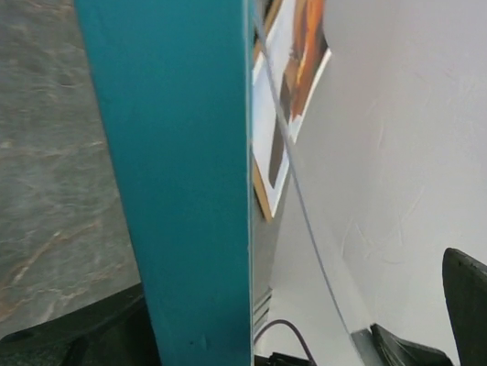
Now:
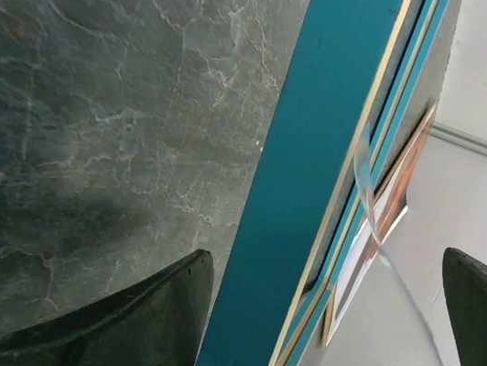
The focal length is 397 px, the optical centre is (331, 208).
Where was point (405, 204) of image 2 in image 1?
[327, 47]
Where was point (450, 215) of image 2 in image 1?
[379, 47]
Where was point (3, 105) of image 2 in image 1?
out of view
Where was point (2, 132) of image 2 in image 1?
out of view
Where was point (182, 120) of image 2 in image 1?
out of view
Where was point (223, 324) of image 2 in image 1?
moved
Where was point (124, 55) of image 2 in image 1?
out of view
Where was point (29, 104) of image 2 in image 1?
out of view
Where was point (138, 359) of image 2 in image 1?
on the gripper
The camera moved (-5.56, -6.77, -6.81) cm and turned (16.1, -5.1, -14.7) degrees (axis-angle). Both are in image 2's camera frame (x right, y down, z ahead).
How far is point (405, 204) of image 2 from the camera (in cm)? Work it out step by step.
Match in image 1: (327, 47)
Lens distortion: small
Corrected for the turn = (327, 47) rotated by (-16.1, 5.1, 14.7) degrees = (386, 173)
Shift in y = 173 - 204 = -31 px
Pixels from centre = 173 - 208 = -35 px
Depth = (focal length * move down - pixels from centre * move ahead) / shift = (397 * (-6.77) - (-35) * (-6.81)) / (-31) = (-2687.69 - 238.35) / (-31) = -2926.04 / (-31) = 94.4 cm
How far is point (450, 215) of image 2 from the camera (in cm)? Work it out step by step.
Match in image 1: (379, 47)
Lens distortion: small
Corrected for the turn = (379, 47) rotated by (-16.1, 5.1, 14.7) degrees = (435, 184)
Shift in y = 184 - 215 = -31 px
Pixels from centre = 184 - 208 = -24 px
Depth = (focal length * move down - pixels from centre * move ahead) / shift = (397 * (-6.77) - (-24) * (-6.81)) / (-31) = (-2687.69 - 163.44) / (-31) = -2851.13 / (-31) = 92.0 cm
